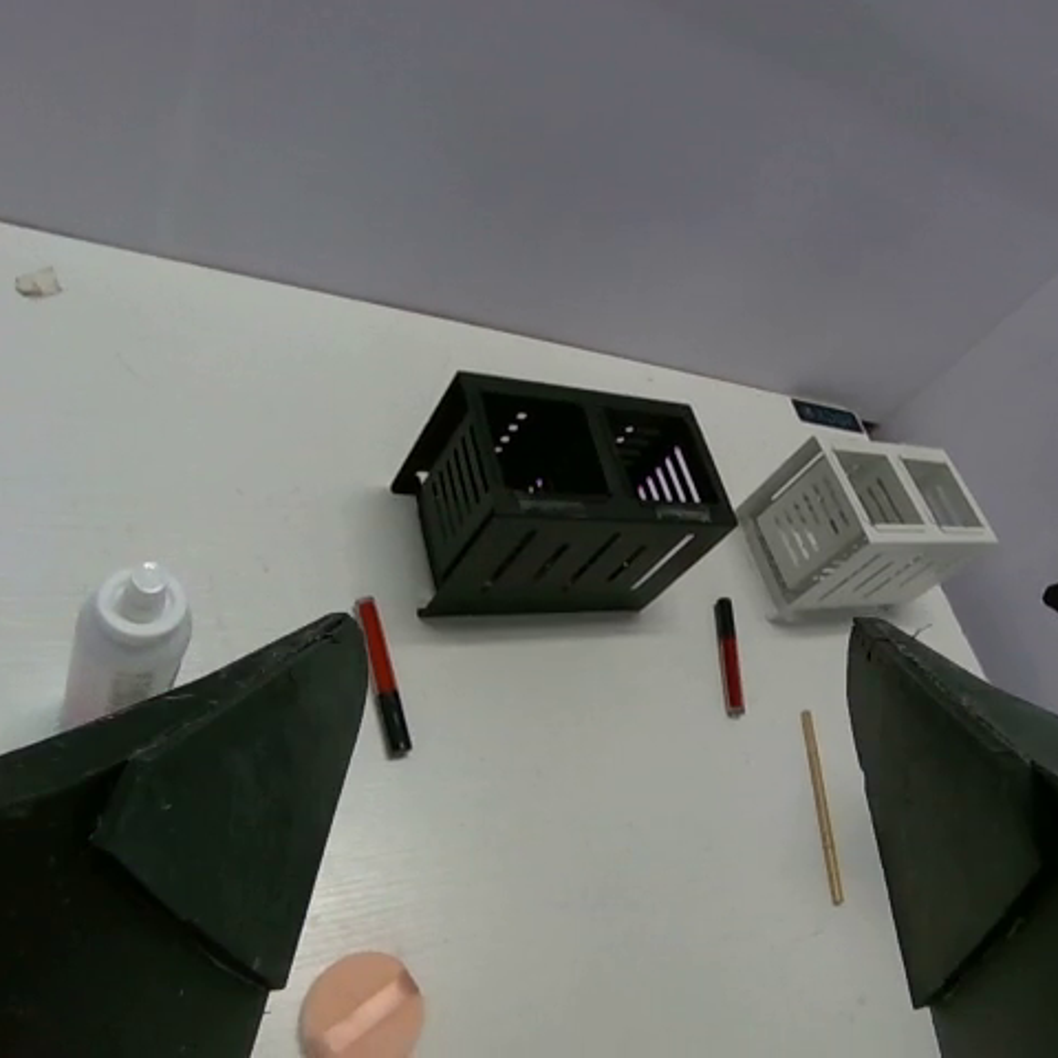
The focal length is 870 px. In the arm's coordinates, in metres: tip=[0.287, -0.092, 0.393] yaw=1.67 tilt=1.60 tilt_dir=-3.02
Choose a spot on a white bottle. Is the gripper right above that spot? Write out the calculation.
White bottle: pixel (133, 622)
Where the gripper would land: (187, 1038)
Offset right in the picture: about -0.085 m
Offset up in the picture: about 0.117 m
Picture right, in the arm's axes = (cos(yaw), sin(yaw)) = (cos(1.67), sin(1.67)) = (-0.099, 0.995)
Picture up, in the arm's axes = (-sin(yaw), cos(yaw)) = (-0.995, -0.099)
Move = offset right * picture right + offset up * picture up = -0.085 * (-0.099, 0.995) + 0.117 * (-0.995, -0.099) = (-0.108, -0.096) m
Target = tip + move = (0.287, -0.092) + (-0.108, -0.096) = (0.179, -0.188) m
Distance to move = sqrt((-0.108)^2 + (-0.096)^2) = 0.144 m
Lined up (within 0.02 m)? 0.144 >= 0.02, so no
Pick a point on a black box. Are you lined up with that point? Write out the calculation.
Black box: pixel (569, 501)
Where the gripper would land: (187, 1038)
Offset right in the picture: about 0.105 m
Offset up in the picture: about 0.277 m
Picture right, in the arm's axes = (cos(yaw), sin(yaw)) = (cos(1.67), sin(1.67)) = (-0.099, 0.995)
Picture up, in the arm's axes = (-sin(yaw), cos(yaw)) = (-0.995, -0.099)
Move = offset right * picture right + offset up * picture up = 0.105 * (-0.099, 0.995) + 0.277 * (-0.995, -0.099) = (-0.286, 0.077) m
Target = tip + move = (0.287, -0.092) + (-0.286, 0.077) = (0.001, -0.015) m
Distance to move = sqrt((-0.286)^2 + 0.077^2) = 0.296 m
Lined up (within 0.02 m)? 0.296 >= 0.02, so no
